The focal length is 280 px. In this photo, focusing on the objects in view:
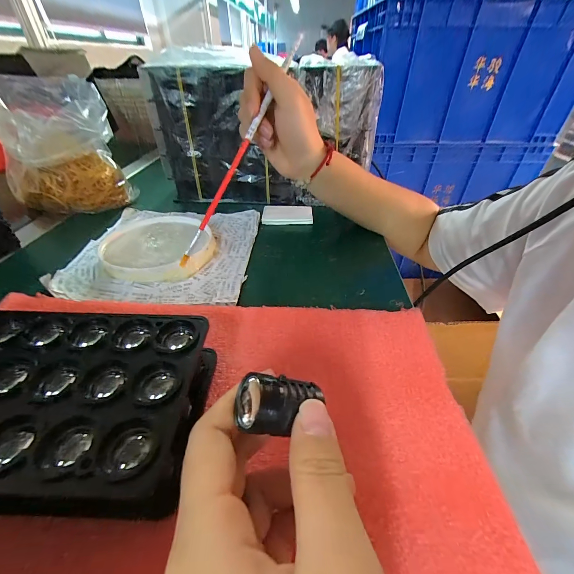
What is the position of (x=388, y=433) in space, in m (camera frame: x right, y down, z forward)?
(0.060, 0.085, 0.166)

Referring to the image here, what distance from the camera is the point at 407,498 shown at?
142 mm

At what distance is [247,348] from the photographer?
0.22m

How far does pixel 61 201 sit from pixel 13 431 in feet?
1.21

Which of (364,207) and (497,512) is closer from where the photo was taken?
(497,512)

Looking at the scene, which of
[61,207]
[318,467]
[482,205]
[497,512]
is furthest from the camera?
[61,207]

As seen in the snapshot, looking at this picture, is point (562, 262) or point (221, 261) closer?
point (562, 262)

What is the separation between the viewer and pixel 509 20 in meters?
0.59

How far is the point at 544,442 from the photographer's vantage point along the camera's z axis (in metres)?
0.19

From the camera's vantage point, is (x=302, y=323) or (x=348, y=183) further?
(x=348, y=183)

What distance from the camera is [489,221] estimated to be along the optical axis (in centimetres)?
28.3

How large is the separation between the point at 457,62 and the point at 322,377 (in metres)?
0.82

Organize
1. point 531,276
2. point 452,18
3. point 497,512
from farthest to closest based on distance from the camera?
1. point 452,18
2. point 531,276
3. point 497,512

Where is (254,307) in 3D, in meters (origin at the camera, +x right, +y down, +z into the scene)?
(-0.029, 0.018, 0.248)

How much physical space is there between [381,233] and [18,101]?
519mm

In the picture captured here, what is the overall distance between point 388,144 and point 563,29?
0.39 meters

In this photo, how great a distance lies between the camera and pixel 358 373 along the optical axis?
0.20m

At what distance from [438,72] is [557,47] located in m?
0.24

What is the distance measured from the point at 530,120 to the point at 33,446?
106.2 centimetres

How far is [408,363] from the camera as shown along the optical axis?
0.20 m

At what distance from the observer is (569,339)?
0.644 feet

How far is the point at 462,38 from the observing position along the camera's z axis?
2.037ft

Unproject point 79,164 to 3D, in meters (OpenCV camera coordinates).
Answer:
(-0.288, -0.169, 0.392)
